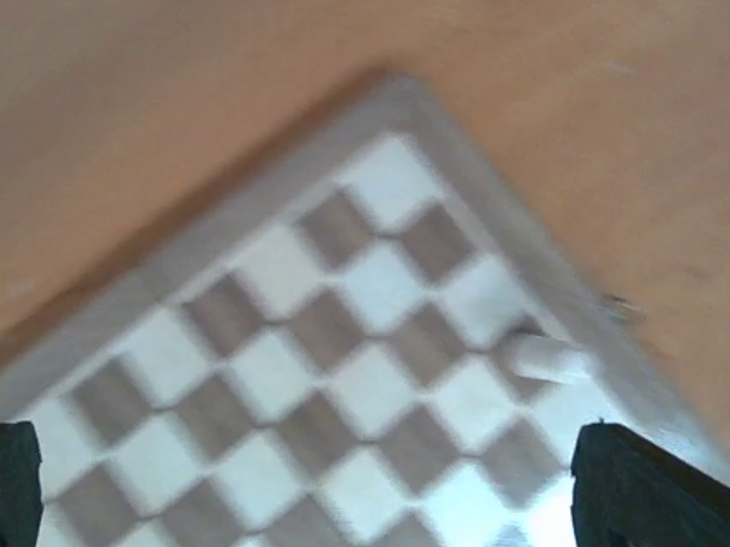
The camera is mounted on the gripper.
Guess how far the chequered wooden board seen at (x=305, y=446) is from the lens. Answer: 0.274 m.
